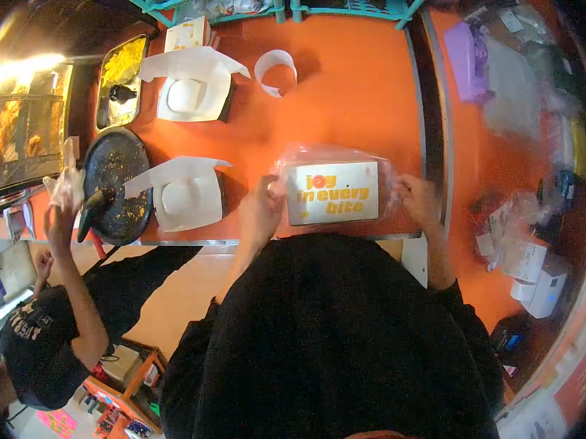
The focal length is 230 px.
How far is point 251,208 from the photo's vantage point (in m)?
0.35

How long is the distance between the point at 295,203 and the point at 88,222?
2.392 ft

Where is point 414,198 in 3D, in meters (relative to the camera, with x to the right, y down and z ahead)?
(0.204, -0.037, 0.339)

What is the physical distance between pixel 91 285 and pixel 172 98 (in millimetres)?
798

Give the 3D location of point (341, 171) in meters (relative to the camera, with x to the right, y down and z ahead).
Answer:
(0.087, -0.086, 0.393)

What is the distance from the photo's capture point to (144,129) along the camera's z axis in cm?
50.1

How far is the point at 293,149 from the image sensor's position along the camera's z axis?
43.3 centimetres

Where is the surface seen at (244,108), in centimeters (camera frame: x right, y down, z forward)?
(-11.6, -27.1, 49.2)

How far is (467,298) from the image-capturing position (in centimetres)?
29.9

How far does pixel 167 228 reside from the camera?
514mm

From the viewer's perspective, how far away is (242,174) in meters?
0.52

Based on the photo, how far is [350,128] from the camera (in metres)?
0.48

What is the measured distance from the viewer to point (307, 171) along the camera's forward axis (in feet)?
1.30

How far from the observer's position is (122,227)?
0.54 metres

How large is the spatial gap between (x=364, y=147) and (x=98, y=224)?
832mm

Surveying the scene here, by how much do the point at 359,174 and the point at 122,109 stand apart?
718 millimetres

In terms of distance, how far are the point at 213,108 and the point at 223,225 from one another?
11.87 inches
